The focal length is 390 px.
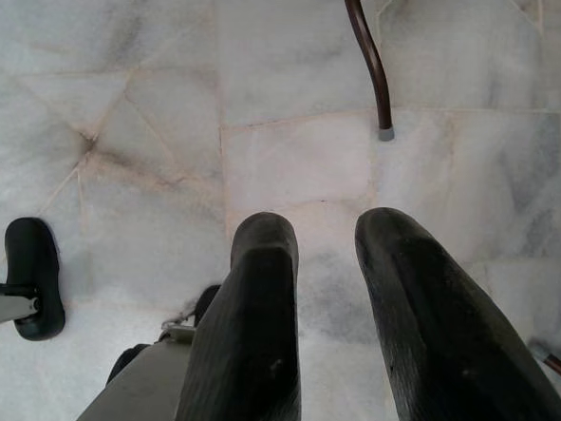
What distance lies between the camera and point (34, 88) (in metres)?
0.621

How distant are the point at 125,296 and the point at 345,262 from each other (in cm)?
37.5

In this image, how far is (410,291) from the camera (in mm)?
66

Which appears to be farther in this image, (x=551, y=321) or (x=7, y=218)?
(x=551, y=321)

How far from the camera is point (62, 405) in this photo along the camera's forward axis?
623mm

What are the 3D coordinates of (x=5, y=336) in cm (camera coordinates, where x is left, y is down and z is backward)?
(45.1, 20.7, -61.8)

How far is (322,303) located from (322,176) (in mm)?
219

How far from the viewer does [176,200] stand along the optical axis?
25.10 inches

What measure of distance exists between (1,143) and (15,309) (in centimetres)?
27.5

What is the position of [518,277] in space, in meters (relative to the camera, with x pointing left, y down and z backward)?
(-0.433, 0.122, -0.695)

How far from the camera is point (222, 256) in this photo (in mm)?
644

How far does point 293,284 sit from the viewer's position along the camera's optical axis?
0.076m

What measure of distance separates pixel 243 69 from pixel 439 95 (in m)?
0.349

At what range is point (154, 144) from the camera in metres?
0.635

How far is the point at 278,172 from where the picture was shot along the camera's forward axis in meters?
0.653

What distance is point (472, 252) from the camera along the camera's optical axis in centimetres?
68.6

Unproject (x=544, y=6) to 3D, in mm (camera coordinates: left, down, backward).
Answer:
(-481, -373, -692)

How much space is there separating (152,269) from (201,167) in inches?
7.41

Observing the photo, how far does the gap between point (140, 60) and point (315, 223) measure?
0.406 m
